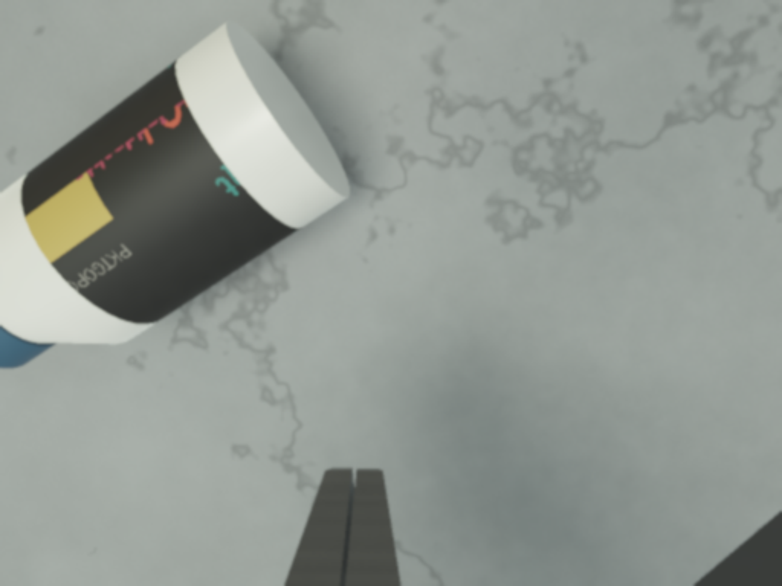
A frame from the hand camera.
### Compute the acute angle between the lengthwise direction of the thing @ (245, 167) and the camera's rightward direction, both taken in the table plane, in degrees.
33

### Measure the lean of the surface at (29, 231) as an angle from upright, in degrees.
73

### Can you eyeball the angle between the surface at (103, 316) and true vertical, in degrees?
45

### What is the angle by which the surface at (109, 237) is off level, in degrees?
10

